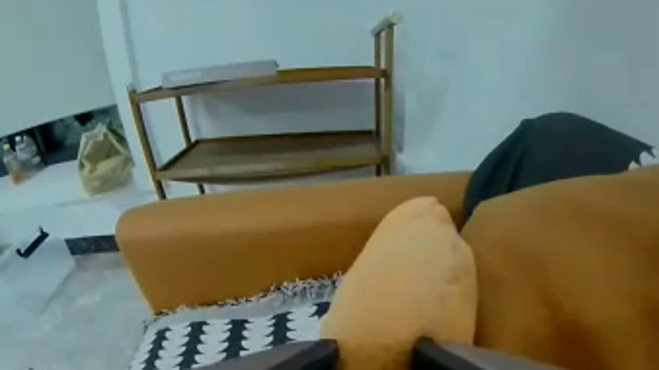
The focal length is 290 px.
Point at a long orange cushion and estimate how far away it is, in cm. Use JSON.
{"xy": [260, 232], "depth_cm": 38.3}
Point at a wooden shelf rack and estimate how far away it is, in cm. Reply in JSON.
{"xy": [268, 156], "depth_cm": 83.4}
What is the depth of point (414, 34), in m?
0.838
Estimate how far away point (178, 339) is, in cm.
36.6
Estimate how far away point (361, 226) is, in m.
0.400
